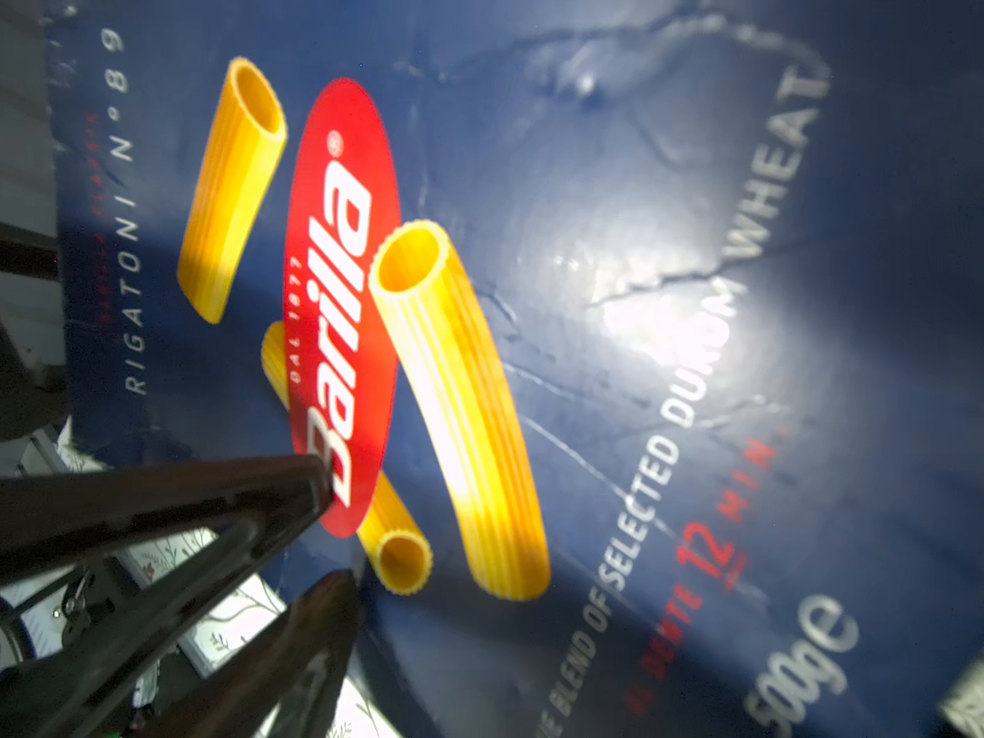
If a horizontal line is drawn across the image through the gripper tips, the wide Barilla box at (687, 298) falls above it.
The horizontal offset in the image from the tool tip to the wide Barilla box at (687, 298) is 1.8 cm to the right.
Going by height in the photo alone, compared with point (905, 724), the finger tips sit higher.
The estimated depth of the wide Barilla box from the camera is 5.2 cm.
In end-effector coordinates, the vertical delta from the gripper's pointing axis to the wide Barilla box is 7.1 cm up.
